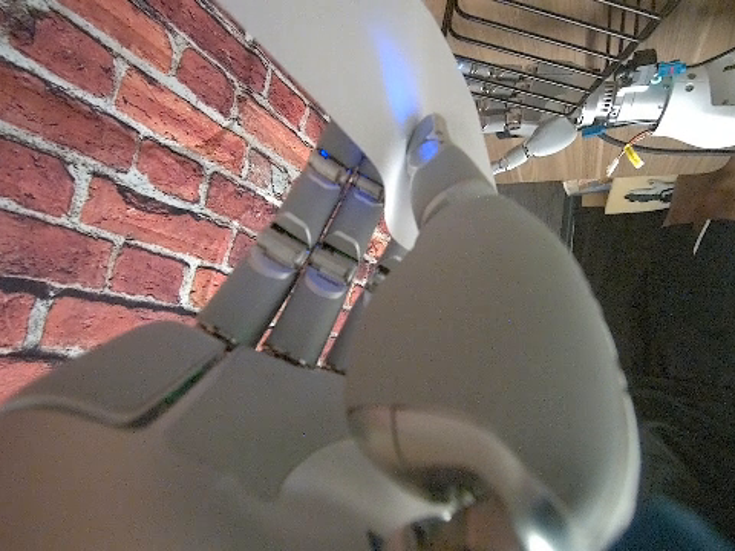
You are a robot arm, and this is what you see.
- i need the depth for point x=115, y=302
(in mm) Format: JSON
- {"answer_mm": 446}
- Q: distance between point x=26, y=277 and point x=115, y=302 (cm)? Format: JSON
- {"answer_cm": 8.3}
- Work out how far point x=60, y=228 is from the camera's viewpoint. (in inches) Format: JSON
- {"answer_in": 15.8}
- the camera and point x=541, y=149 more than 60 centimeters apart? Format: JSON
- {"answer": false}
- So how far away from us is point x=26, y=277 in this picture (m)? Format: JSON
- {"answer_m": 0.381}
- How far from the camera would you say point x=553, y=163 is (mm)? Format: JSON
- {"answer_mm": 768}
